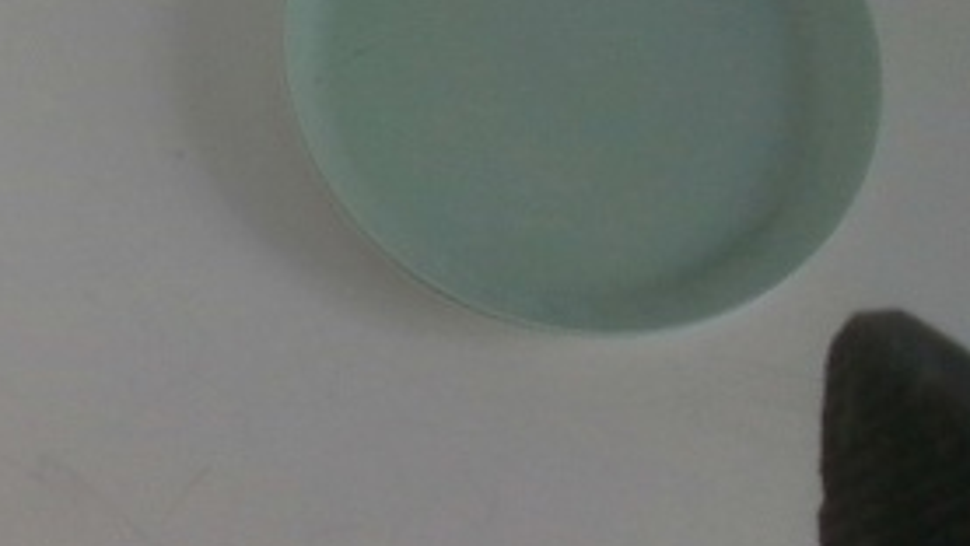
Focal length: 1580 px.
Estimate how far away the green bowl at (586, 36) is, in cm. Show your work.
Actual size: about 18.7 cm
Edge pixels: (288, 63), (877, 63)
Size in the image = 877 - 288 = 589 px
Distance = focal length * actual size / size in the image = 1580 * 18.7 / 589 = 50.2 cm
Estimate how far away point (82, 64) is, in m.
0.513
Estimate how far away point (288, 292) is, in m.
0.479
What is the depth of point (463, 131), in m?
0.503
